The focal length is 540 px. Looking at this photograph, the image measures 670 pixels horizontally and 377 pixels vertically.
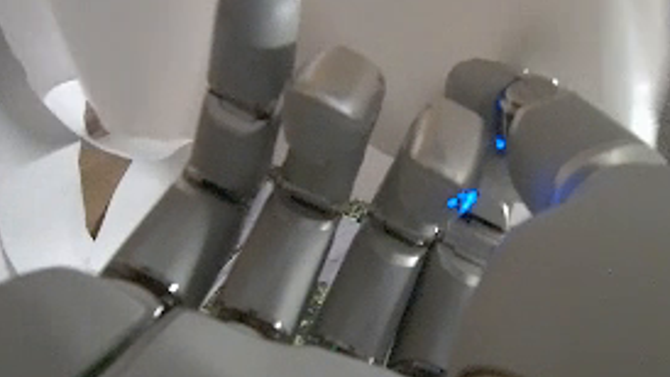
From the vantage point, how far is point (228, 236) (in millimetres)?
117

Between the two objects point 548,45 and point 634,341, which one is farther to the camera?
point 548,45

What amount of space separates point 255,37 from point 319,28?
1.94 inches

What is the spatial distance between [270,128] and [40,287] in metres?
0.052

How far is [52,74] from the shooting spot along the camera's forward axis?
0.368 metres

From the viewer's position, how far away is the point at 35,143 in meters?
0.411

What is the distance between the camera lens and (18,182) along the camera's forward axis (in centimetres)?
41.3

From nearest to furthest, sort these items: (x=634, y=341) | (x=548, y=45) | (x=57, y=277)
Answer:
(x=634, y=341) → (x=57, y=277) → (x=548, y=45)

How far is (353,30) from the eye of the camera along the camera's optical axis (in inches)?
5.70

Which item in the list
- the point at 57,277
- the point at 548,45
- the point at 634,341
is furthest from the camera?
the point at 548,45

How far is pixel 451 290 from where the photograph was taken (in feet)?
0.399

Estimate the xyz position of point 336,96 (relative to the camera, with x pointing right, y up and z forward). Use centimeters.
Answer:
(0.1, 1.6, 10.3)

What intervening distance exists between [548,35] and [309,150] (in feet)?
0.205

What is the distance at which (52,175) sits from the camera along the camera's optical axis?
17.60 inches

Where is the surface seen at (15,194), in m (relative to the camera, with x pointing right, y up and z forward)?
(-0.217, -0.005, 0.417)

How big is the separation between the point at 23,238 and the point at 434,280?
16.28 inches

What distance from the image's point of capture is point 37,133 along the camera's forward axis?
0.409 metres

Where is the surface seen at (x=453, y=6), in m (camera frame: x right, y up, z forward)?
(0.030, 0.041, 0.133)

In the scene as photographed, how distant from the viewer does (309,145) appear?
110mm

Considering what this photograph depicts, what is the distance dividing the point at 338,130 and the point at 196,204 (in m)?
0.032

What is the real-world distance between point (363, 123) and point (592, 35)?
5.9 centimetres
